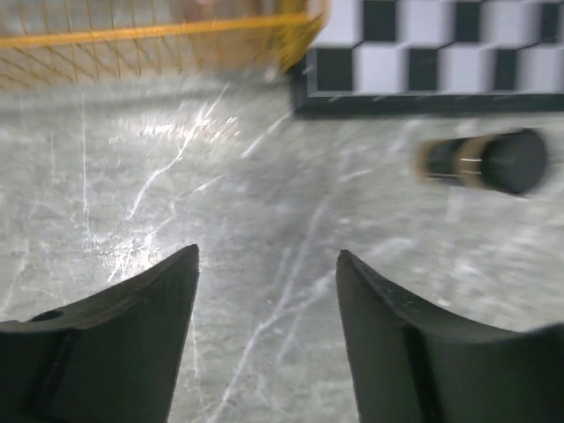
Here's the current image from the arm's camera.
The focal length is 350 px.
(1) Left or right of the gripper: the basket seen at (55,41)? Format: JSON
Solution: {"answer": "left"}
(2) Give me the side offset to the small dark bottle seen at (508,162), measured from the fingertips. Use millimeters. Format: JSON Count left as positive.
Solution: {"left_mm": -136}
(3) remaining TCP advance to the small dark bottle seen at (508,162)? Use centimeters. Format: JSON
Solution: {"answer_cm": 6.9}
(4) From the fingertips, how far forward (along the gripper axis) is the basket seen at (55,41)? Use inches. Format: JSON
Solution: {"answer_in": 3.9}
